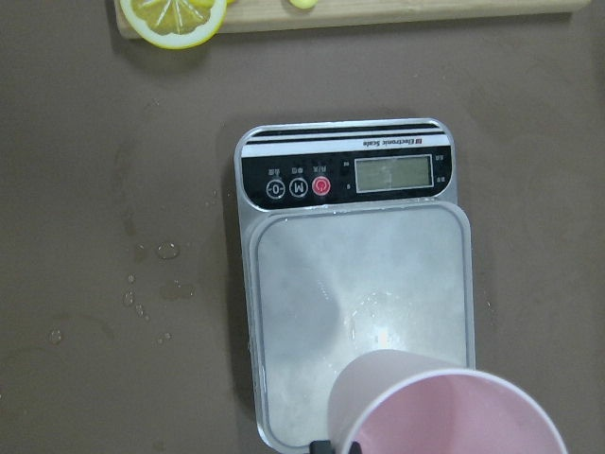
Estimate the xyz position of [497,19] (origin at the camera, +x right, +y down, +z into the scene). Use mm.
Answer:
(142, -154, 320)

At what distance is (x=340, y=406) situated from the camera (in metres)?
0.200

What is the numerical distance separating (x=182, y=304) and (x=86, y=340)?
6.1cm

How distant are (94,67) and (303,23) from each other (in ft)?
0.429

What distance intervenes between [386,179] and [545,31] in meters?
0.179

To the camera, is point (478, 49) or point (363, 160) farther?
point (478, 49)

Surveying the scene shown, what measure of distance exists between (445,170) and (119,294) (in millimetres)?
226

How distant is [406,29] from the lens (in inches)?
12.01

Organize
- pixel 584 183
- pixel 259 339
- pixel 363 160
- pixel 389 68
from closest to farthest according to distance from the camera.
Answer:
pixel 259 339 → pixel 363 160 → pixel 389 68 → pixel 584 183

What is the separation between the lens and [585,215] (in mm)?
349

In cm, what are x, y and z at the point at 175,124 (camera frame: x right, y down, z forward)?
(-8.0, -6.6, 27.5)

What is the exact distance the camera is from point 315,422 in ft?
0.882

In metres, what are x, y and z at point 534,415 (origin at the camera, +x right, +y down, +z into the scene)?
(0.105, 0.085, 0.199)

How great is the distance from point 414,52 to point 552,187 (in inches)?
5.94

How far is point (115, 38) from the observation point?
264mm

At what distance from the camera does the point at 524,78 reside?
0.328m

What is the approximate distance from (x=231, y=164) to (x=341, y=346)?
0.135m

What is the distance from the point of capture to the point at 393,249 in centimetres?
27.4

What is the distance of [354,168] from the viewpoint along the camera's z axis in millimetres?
281

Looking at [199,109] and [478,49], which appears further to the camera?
[478,49]

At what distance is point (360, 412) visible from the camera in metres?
0.170

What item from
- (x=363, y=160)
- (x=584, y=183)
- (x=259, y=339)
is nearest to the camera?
(x=259, y=339)

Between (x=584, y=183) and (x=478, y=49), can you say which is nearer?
(x=478, y=49)
